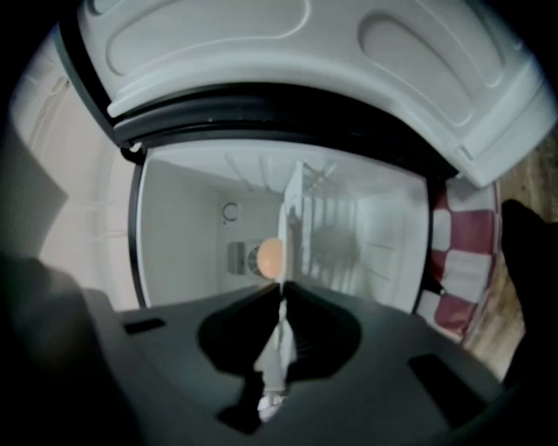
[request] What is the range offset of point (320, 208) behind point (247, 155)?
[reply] Approx. 7.7 in
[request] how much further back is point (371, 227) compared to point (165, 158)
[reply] Approx. 5.6 in
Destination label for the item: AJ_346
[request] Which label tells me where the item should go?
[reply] The item should go to AJ_346.
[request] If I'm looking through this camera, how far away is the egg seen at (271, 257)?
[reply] Approx. 5.9 in
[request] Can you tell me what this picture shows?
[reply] A dark gripper reaches towards an open white container with a small rounded peach-coloured object near its tips, and a red and white checked material lies off to the right.
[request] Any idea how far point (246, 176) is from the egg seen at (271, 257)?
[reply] Approx. 5.2 in
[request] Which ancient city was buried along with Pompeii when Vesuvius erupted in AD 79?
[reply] Herculaneum was also buried by that eruption.
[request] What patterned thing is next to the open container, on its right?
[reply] A red and white checked material
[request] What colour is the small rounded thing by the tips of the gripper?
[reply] Peach or light orange
